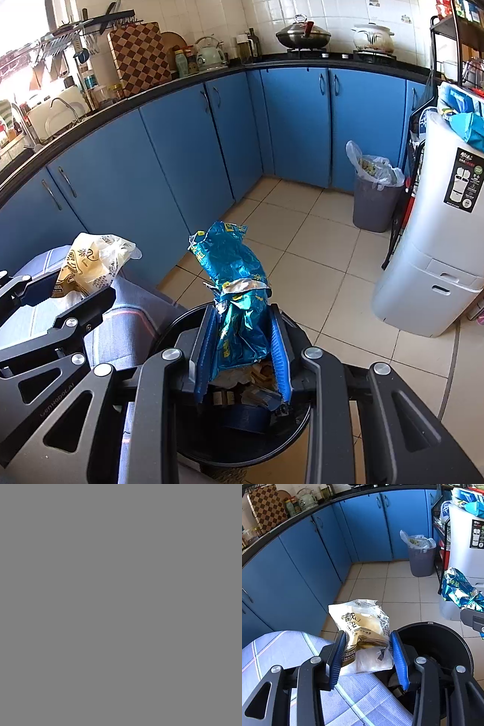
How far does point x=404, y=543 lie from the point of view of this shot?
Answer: roughly 117 cm
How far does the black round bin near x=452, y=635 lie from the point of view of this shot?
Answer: roughly 25 cm
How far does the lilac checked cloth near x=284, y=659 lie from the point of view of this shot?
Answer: roughly 23 cm
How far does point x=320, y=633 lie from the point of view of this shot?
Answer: roughly 100 cm
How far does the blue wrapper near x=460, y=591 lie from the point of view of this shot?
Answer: roughly 11 cm
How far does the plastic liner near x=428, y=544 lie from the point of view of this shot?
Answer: roughly 91 cm
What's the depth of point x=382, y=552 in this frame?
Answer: roughly 130 cm
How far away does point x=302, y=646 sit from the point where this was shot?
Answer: roughly 25 cm
